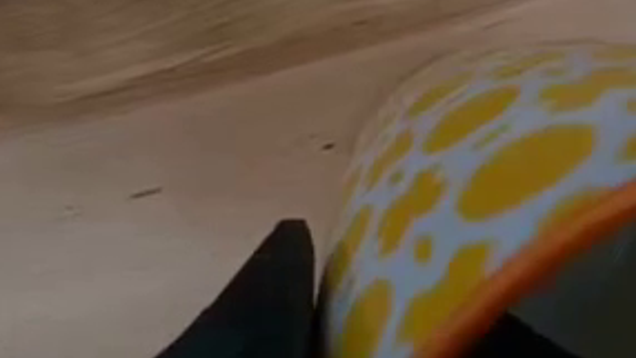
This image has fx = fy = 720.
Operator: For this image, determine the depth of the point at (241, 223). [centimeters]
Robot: I'd say 15.8 cm.
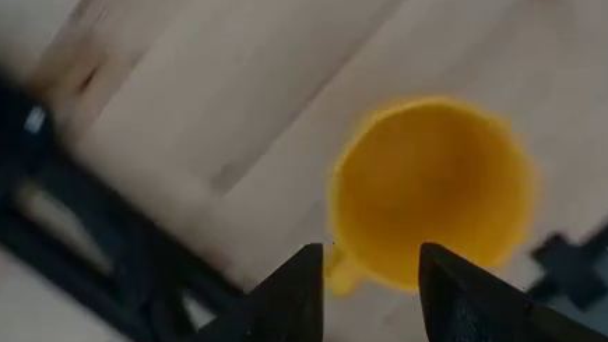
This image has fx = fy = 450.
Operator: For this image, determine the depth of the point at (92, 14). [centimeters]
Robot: I'd say 28.2 cm.
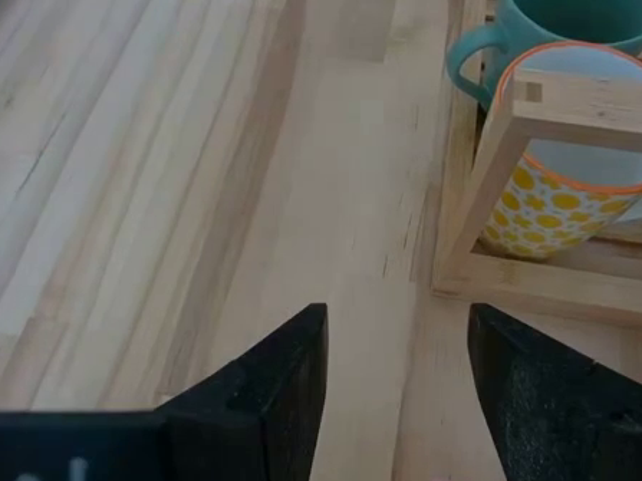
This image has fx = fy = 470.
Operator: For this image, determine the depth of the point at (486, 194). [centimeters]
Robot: I'd say 17.1 cm.
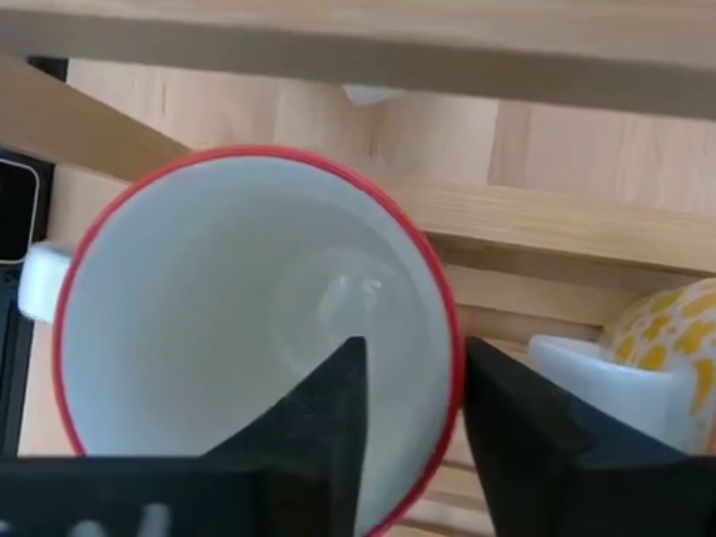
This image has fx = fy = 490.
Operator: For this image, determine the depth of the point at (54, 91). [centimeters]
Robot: I'd say 11.6 cm.
